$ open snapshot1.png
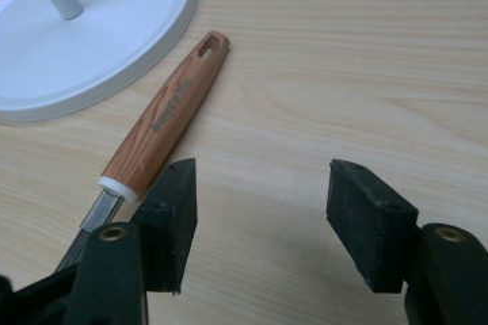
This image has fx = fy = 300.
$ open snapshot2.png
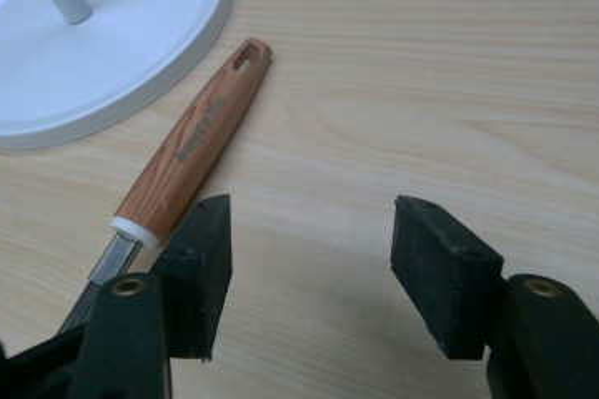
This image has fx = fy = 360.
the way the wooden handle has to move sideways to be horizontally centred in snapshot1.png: right.
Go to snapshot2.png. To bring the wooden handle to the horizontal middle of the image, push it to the right.
